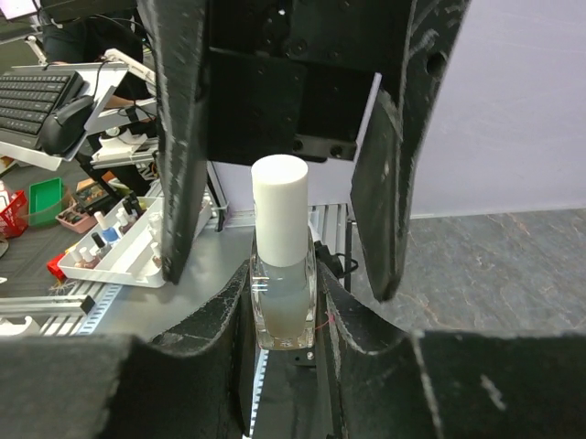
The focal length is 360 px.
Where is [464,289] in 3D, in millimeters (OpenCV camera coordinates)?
(285, 114, 585)

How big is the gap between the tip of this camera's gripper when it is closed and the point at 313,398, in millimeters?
410

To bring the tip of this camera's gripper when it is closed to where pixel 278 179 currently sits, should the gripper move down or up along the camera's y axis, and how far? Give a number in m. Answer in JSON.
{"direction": "up", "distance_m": 0.031}

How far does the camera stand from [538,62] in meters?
0.600

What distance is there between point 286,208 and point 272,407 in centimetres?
47.3

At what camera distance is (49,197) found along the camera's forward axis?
2.781 meters

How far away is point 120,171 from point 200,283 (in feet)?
2.644

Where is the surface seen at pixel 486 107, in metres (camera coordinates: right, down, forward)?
(0.361, -0.209, 0.657)

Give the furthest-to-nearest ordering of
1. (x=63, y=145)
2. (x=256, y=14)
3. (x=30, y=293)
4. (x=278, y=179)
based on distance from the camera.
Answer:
(x=30, y=293) > (x=63, y=145) > (x=256, y=14) > (x=278, y=179)

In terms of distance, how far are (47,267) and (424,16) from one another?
8.724 feet

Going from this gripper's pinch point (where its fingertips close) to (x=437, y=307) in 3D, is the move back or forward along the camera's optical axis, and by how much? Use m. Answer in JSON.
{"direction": "forward", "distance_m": 0.419}

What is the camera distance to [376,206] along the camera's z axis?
0.126m

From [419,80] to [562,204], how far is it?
2.531 feet

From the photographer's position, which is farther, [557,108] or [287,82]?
[557,108]

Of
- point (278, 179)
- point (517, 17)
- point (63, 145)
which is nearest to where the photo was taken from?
point (278, 179)

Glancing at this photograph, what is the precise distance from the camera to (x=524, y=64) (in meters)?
0.605

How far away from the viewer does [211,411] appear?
3.03 inches

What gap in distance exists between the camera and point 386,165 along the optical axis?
0.122 metres

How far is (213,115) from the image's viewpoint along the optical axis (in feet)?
0.511

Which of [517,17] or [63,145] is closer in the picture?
[63,145]

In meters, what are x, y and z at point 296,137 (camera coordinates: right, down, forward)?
(0.002, -0.038, 0.167)

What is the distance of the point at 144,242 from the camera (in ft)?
2.684

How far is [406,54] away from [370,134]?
0.032 metres

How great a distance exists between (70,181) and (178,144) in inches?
142.30

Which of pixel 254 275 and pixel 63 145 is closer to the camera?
pixel 254 275

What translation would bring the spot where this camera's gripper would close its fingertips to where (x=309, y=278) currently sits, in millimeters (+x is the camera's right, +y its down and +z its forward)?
(8, -2, -34)

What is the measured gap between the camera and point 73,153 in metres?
0.507
